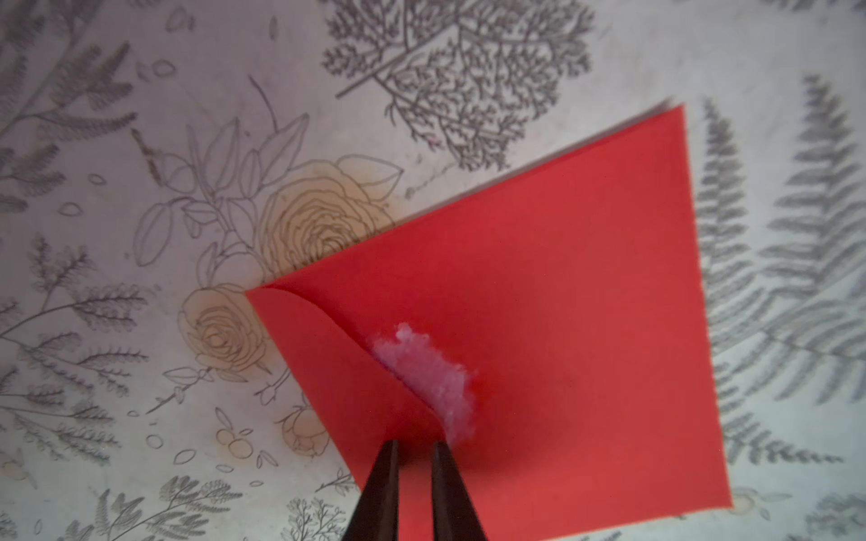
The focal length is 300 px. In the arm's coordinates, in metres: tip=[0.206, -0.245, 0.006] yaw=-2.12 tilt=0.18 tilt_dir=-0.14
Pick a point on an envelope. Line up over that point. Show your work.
Envelope: pixel (562, 305)
Going straight down, the gripper lands at: (422, 452)
Error right in the image ≈ 0.036 m
Error up in the image ≈ 0.048 m
Image right, in the arm's axes = (cos(yaw), sin(yaw)) = (cos(-2.12), sin(-2.12)) = (-0.522, -0.853)
Image up, in the arm's axes = (-sin(yaw), cos(yaw)) = (0.853, -0.522)
Move = error right × image right + error up × image up = 0.036 × (-0.522, -0.853) + 0.048 × (0.853, -0.522) = (0.022, -0.056) m
Goal = tip + move = (0.206, -0.245) + (0.022, -0.056) = (0.228, -0.301) m
Length of the move = √(0.022² + (-0.056)²) = 0.060 m
Lined up before the move (within 0.02 m)? 0.060 ≥ 0.02, so no
